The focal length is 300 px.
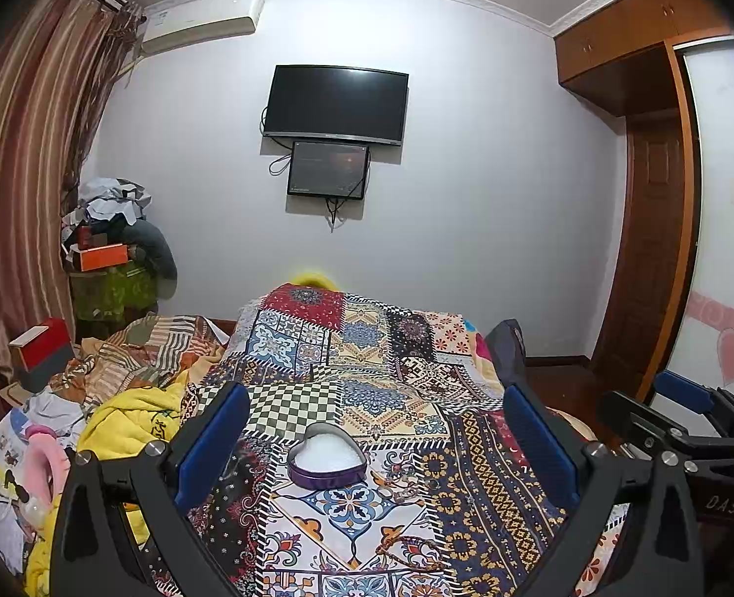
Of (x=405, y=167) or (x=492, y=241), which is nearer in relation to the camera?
(x=405, y=167)

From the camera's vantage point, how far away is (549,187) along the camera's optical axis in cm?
157.5

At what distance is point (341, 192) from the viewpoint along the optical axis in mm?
1473

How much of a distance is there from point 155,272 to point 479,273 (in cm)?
196.8

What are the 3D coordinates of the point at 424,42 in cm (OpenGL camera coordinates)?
(32.6, 151.7, -128.8)

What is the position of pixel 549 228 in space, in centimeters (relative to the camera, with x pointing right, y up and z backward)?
(116.7, 45.0, -165.3)

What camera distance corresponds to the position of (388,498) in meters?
0.320

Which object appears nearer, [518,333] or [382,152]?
[382,152]

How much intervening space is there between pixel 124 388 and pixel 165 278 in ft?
3.853

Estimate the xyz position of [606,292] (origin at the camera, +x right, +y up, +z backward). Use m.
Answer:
(1.820, 0.047, -1.768)

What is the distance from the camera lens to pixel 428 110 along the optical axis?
1.425m

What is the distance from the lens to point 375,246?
5.382 feet

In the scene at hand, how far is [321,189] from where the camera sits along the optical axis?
4.798 ft

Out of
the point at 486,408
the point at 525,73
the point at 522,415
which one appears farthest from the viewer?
the point at 525,73

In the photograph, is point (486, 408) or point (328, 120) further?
point (328, 120)

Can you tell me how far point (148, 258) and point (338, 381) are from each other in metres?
1.498

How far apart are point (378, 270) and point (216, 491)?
1.470 metres

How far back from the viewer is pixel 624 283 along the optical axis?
1.556 meters

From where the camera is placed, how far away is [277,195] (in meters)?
1.525

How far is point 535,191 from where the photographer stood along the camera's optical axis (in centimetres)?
158.1

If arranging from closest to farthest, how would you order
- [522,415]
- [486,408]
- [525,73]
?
[522,415], [486,408], [525,73]

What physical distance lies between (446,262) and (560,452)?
169.0cm

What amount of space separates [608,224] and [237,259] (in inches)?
100.10
